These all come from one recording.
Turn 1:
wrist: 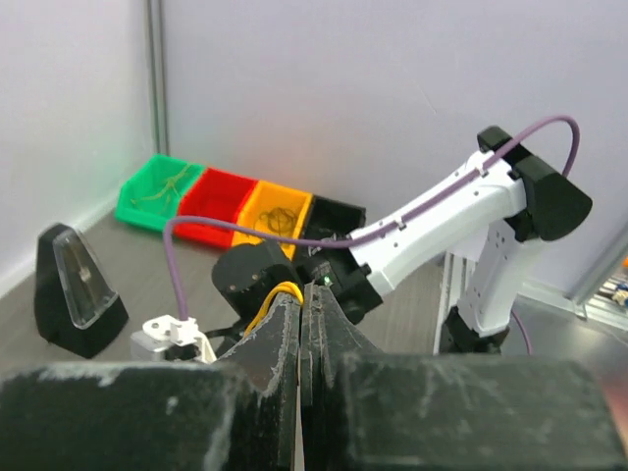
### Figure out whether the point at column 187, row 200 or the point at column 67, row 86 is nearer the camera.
The point at column 67, row 86.

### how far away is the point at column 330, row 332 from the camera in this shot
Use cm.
9.5 cm.

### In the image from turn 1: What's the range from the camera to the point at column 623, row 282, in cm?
98.5 cm.

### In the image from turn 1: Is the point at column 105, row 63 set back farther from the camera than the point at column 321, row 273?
Yes.

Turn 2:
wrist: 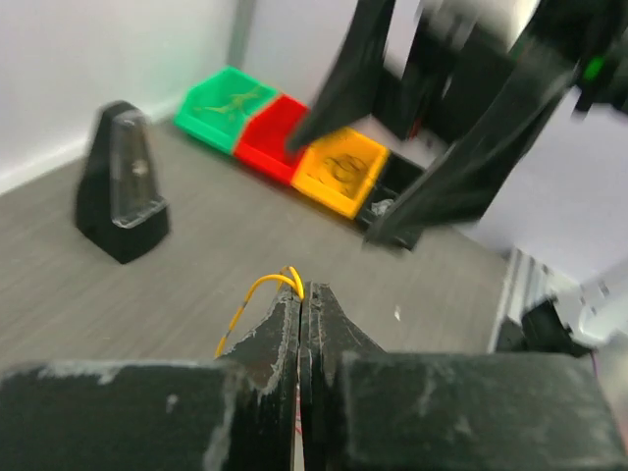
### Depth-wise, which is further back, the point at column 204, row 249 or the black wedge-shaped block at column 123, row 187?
The point at column 204, row 249.

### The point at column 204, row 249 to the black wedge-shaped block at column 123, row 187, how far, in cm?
15.8 cm.

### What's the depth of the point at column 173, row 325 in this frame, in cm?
53.4 cm.

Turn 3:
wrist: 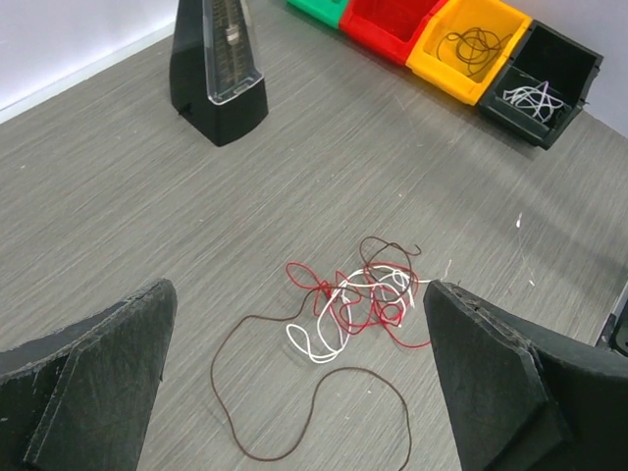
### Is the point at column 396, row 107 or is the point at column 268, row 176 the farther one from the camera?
The point at column 396, row 107.

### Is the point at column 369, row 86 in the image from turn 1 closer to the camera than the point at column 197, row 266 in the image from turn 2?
No.

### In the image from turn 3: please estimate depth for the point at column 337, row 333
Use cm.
45.3 cm.

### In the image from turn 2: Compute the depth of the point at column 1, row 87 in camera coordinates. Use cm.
53.7 cm.

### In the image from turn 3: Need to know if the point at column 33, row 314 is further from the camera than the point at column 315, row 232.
No.

